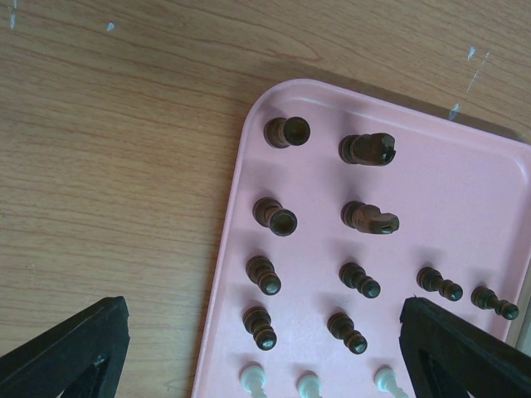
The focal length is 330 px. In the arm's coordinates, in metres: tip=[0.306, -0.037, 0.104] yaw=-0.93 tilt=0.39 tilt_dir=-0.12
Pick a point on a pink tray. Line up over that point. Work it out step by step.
Pink tray: pixel (454, 184)
Going straight down, the gripper lands at: (224, 244)
Gap right in the image ≈ 0.156 m
Gap up in the image ≈ 0.026 m
Image right, in the arm's axes = (cos(yaw), sin(yaw)) = (cos(-0.93), sin(-0.93)) = (0.598, -0.802)
Image up, in the arm's axes = (-sin(yaw), cos(yaw)) = (0.802, 0.598)
Move = gap right * image right + gap up * image up = 0.156 * (0.598, -0.802) + 0.026 * (0.802, 0.598) = (0.114, -0.110) m
New position = tip + move = (0.306, -0.037) + (0.114, -0.110) = (0.420, -0.147) m
Length of the move = sqrt(0.114^2 + (-0.110)^2) = 0.158 m
Lined up to begin with (within 0.02 m)? 0.158 >= 0.02, so no
